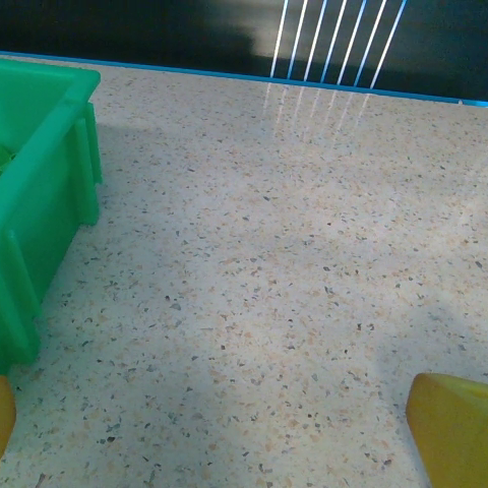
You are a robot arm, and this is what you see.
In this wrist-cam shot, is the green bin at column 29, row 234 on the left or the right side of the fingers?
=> left
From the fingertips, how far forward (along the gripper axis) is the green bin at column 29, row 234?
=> 3.3 inches
